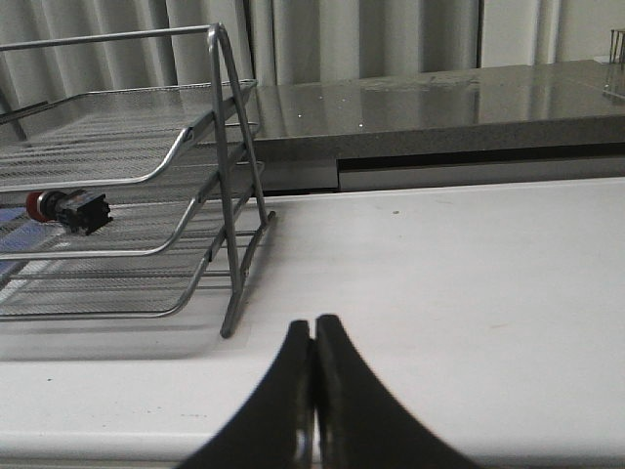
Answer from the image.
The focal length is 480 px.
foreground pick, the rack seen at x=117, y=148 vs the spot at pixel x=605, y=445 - the spot at pixel x=605, y=445
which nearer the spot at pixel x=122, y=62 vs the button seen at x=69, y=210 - the button seen at x=69, y=210
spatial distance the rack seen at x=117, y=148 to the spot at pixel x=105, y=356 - 203 mm
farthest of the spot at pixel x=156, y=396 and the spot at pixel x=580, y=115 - the spot at pixel x=580, y=115
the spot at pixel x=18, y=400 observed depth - 400 mm
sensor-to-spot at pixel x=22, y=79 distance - 1339 mm
